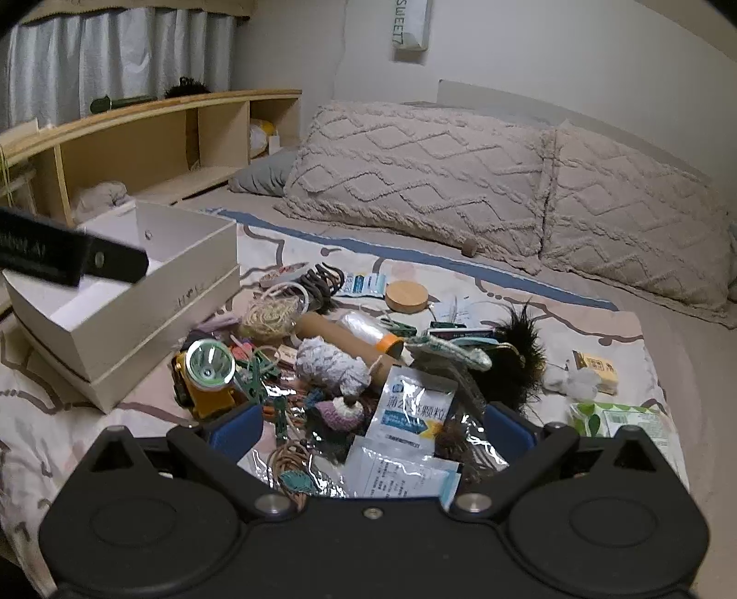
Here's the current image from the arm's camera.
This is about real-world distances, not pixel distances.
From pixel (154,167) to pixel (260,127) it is 46.0 cm.
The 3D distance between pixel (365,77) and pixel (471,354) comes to 122.9 cm.
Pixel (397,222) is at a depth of 77.1 cm.
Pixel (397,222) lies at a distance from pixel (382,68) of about 75.7 cm.
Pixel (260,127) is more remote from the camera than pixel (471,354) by 85.6 cm.
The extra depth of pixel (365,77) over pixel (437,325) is 58.9 cm.
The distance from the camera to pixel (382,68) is 102.6 cm.
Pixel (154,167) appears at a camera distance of 89.9 cm.
